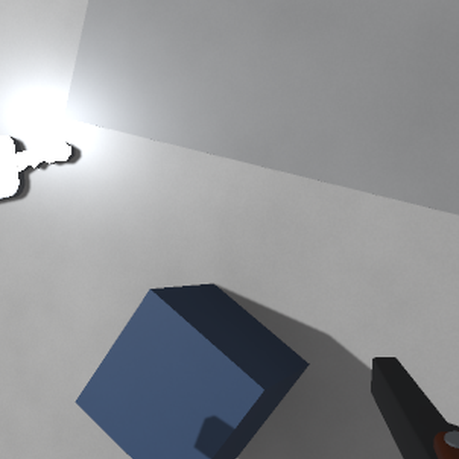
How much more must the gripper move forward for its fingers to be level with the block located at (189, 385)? Roughly 0.8 inches.
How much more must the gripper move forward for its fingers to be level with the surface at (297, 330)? Roughly 2.1 inches.
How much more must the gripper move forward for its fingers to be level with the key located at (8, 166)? Roughly 4.3 inches.
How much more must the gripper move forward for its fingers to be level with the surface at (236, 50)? Roughly 3.4 inches.
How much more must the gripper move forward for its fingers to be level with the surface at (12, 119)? Roughly 4.7 inches.
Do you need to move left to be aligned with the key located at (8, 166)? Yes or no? yes
